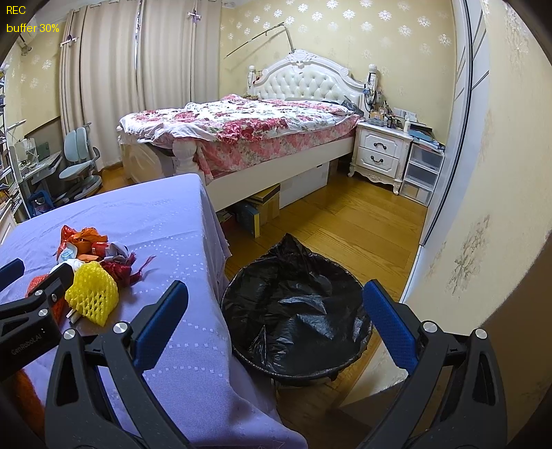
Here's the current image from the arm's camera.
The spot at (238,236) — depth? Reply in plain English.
Estimated at 1.21 metres.
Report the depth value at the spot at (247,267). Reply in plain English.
I'd estimate 0.41 metres.
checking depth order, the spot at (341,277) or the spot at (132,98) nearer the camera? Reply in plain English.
The closer one is the spot at (341,277).
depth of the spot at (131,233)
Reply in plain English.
0.29 metres.
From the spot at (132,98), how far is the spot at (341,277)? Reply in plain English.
I'd say 3.09 metres.
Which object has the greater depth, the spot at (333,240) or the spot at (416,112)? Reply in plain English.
The spot at (416,112).
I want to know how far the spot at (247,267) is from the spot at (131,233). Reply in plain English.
About 0.23 metres apart.
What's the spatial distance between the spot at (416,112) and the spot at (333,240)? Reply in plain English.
The distance is about 1.64 metres.
